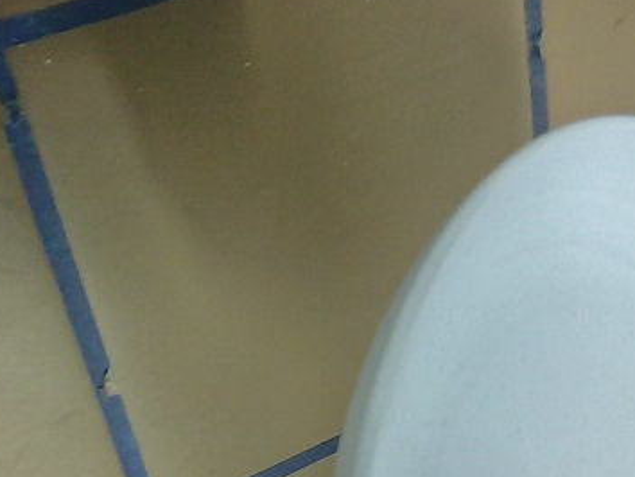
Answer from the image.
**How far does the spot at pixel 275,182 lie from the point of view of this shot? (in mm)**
368 mm.

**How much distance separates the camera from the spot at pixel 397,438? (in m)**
0.18 m.

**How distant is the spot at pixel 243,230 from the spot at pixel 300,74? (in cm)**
7 cm.

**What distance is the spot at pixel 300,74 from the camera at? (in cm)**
36 cm.

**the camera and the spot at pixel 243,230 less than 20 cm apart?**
Nope.

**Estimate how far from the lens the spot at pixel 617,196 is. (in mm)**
196 mm.

